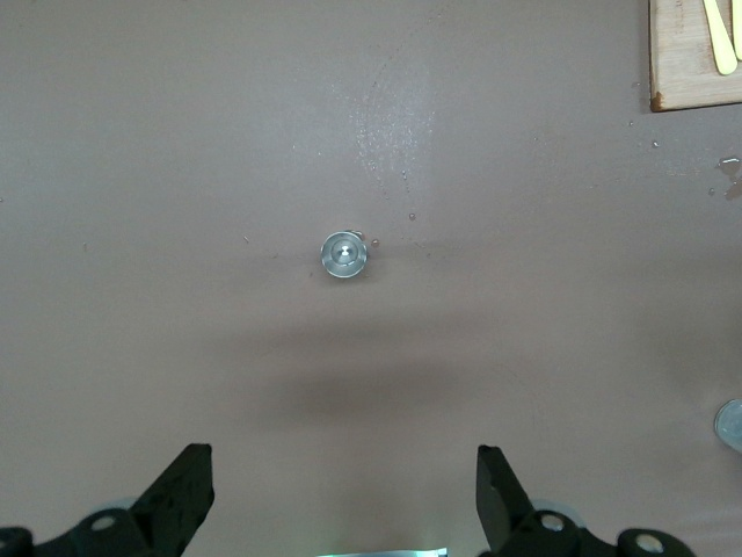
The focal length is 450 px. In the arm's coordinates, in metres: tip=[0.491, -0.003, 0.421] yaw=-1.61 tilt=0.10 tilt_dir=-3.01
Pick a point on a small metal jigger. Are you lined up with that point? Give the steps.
Small metal jigger: pixel (344, 255)
Spot straight below the gripper: (361, 269)
Offset right in the image ≈ -0.014 m
Offset up in the image ≈ 0.032 m
Image right, in the arm's axes = (cos(yaw), sin(yaw)) = (cos(-1.61), sin(-1.61)) = (-0.039, -0.999)
Image up, in the arm's axes = (-sin(yaw), cos(yaw)) = (0.999, -0.039)
Move = offset right · image right + offset up · image up = -0.014 · (-0.039, -0.999) + 0.032 · (0.999, -0.039) = (0.033, 0.013) m
Target = tip + move = (0.491, -0.003) + (0.033, 0.013) = (0.524, 0.010) m
Distance to move = √(0.033² + 0.013²) = 0.035 m
Lined up (within 0.02 m)? 0.035 ≥ 0.02, so no
